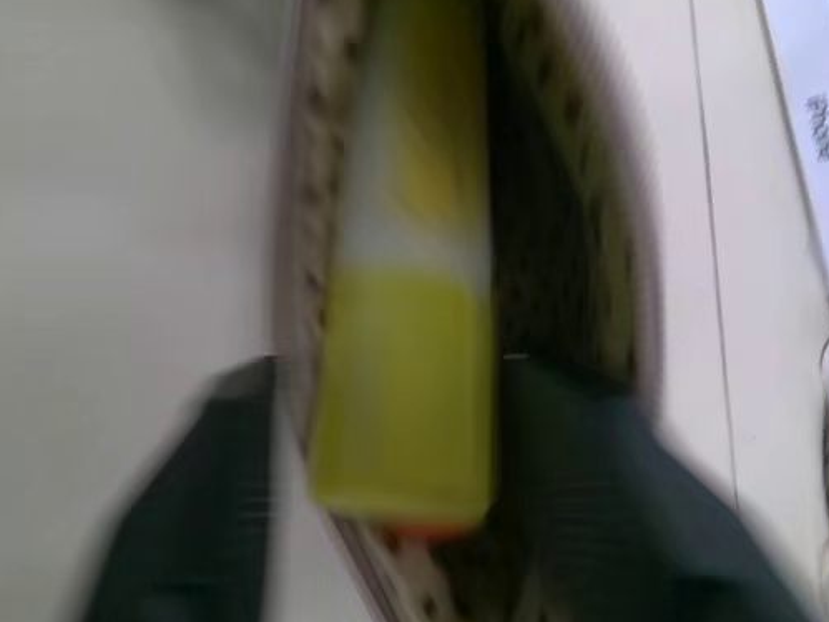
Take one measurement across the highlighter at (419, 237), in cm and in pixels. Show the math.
Physical size ≈ 2.5 cm
Opposite edges: (336, 232), (490, 242)
Size in pixels = √((490 - 336)² + (242 - 232)²) = 154 px
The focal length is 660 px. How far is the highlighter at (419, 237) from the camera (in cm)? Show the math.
Depth = focal length × physical size / size in pixels = 660 × 2.5 / 154 = 10.7 cm
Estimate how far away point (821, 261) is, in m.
0.33
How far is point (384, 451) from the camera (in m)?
0.10
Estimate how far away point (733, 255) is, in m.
0.28
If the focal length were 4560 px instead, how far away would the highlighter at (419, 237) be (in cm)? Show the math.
Depth = focal length × physical size / size in pixels = 4560 × 2.5 / 154 = 74.0 cm
